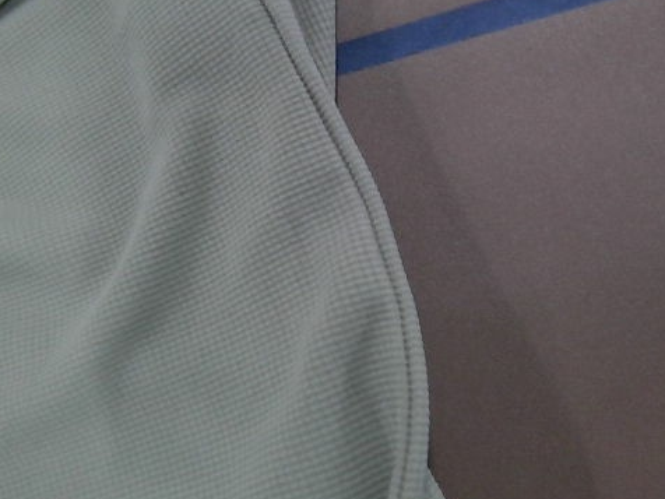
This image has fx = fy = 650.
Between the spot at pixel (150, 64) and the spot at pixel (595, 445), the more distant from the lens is the spot at pixel (150, 64).
